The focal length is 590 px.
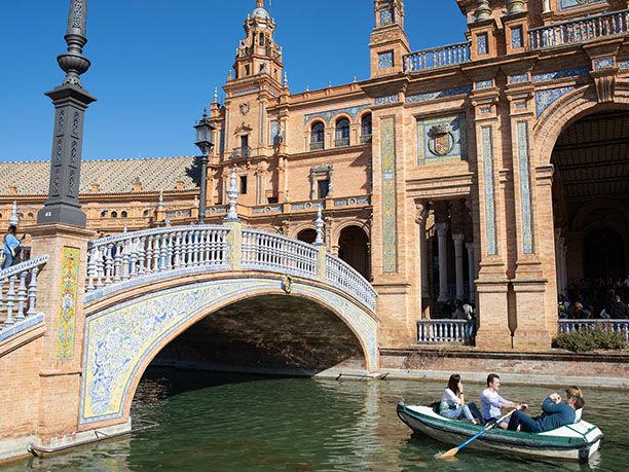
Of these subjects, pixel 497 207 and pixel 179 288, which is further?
pixel 497 207

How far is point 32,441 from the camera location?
7.39m

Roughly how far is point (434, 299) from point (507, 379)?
40.0 ft

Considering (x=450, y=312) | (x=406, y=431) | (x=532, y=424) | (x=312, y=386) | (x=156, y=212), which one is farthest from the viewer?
(x=156, y=212)

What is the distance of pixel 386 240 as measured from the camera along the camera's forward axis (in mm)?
18798

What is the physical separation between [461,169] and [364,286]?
4833 millimetres

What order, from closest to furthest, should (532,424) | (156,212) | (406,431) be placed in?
(532,424) < (406,431) < (156,212)

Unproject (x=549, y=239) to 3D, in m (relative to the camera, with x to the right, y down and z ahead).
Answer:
(6.69, 0.09, 16.85)

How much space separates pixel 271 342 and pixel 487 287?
660 cm

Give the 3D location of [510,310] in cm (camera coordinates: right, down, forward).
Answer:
(564, 213, 1700)

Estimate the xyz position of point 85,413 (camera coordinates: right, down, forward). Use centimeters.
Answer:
(-318, 247, 810)

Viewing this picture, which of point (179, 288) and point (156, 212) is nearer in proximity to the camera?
point (179, 288)

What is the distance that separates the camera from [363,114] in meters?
34.6

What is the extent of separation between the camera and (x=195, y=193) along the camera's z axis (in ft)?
139

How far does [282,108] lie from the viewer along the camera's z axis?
3625 centimetres

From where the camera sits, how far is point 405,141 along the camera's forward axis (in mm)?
19076

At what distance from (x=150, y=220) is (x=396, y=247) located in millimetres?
23104

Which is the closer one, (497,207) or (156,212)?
(497,207)

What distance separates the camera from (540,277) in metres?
16.6

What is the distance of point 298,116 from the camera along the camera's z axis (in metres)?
36.2

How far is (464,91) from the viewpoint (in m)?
18.6

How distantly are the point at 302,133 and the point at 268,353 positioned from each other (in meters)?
20.3

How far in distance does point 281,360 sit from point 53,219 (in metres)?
11.6
